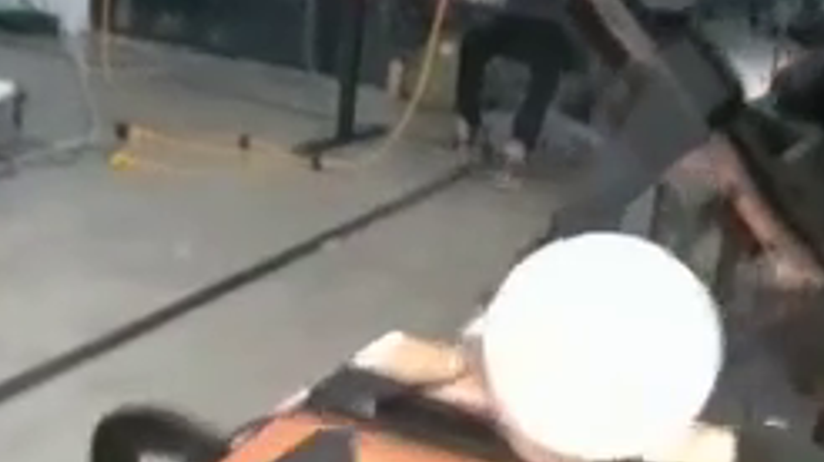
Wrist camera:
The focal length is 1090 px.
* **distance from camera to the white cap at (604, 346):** 0.220 m
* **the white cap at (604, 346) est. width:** 0.049 m
